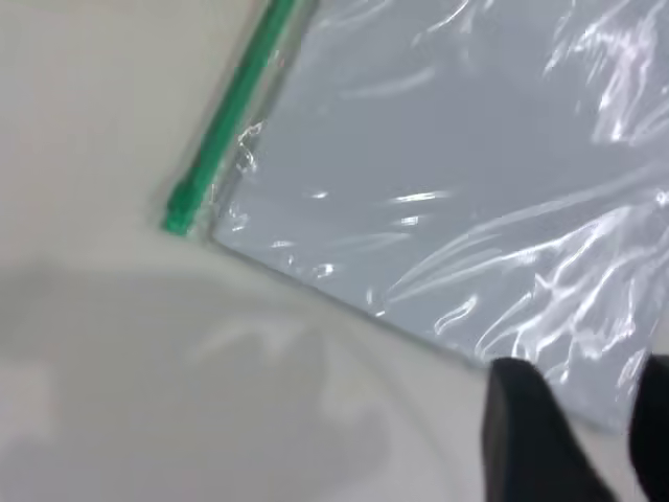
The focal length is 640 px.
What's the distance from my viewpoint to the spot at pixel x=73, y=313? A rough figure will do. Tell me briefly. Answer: Roughly 25 cm from the viewpoint.
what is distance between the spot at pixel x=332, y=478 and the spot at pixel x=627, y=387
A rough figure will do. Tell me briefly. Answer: Roughly 16 cm.
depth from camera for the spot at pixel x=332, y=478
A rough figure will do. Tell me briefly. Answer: Maybe 28 cm.
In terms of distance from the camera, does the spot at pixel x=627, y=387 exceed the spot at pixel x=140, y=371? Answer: Yes.
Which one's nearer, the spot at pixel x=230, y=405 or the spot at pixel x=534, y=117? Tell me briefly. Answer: The spot at pixel x=230, y=405.
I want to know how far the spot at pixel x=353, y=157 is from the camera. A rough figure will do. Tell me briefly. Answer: Approximately 29 cm.
